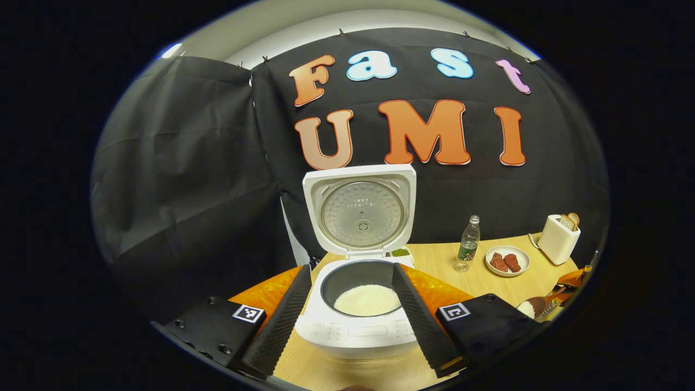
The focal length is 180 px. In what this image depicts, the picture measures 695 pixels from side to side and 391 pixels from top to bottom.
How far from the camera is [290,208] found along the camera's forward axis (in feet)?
3.551

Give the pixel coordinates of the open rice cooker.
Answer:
[361,320]

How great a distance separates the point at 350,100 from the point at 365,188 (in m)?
0.579

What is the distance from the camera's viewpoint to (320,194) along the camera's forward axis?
38.2 centimetres

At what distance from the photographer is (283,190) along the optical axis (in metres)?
1.047

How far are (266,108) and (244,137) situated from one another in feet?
0.910

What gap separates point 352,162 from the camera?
78.4 centimetres

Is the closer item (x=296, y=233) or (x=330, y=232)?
(x=330, y=232)

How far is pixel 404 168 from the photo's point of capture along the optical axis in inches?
13.12

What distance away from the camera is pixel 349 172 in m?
0.346

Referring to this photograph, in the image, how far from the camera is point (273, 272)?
943 mm

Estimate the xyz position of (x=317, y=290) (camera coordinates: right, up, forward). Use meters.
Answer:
(-0.065, -0.234, 0.331)

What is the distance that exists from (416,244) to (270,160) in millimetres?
972

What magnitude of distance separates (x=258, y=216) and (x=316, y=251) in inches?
21.18

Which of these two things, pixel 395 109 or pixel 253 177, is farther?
pixel 253 177

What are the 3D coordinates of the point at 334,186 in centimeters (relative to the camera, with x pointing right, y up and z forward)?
(-2.6, 2.7, 37.0)

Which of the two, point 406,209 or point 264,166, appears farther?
point 264,166

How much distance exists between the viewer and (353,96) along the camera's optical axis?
67.0 centimetres
